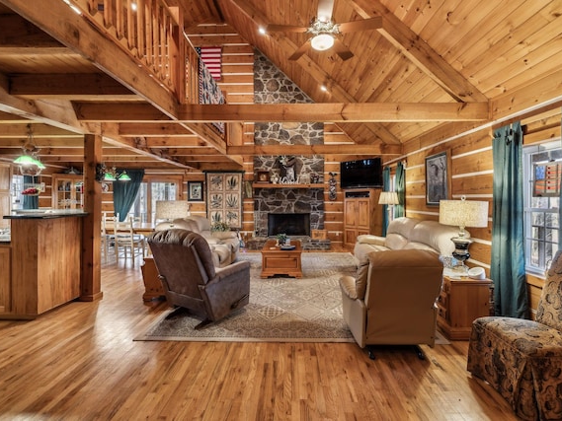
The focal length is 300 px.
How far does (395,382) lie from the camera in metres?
2.29

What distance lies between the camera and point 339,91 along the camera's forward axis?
6325mm

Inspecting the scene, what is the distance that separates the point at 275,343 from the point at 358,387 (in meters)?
0.94

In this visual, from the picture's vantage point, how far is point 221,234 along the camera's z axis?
6.64m

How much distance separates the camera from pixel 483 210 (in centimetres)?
311

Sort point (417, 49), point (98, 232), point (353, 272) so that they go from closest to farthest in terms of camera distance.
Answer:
1. point (417, 49)
2. point (98, 232)
3. point (353, 272)

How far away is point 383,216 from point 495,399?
5.62 metres

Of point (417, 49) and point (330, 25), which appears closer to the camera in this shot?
point (330, 25)

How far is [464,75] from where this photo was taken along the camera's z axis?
356cm

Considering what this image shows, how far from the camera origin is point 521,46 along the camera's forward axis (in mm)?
2743

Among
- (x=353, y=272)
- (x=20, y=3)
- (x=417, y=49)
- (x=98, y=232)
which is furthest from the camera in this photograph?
(x=353, y=272)

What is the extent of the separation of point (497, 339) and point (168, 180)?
891 cm

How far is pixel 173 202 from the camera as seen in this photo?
5.15m

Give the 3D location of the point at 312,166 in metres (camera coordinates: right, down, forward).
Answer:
(0.94, -1.32, 8.80)

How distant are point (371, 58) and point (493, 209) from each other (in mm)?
2861

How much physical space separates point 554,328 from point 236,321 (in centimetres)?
283

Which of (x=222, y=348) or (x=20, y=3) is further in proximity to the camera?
(x=222, y=348)

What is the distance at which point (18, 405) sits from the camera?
2078 millimetres

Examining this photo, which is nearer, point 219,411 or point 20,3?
point 20,3

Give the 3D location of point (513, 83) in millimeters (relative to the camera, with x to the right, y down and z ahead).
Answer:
(2503, -1374, 3160)

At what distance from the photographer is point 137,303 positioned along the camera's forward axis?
13.4ft

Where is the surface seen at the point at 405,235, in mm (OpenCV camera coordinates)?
(2249, 444, 5334)

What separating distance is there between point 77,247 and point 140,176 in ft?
17.3
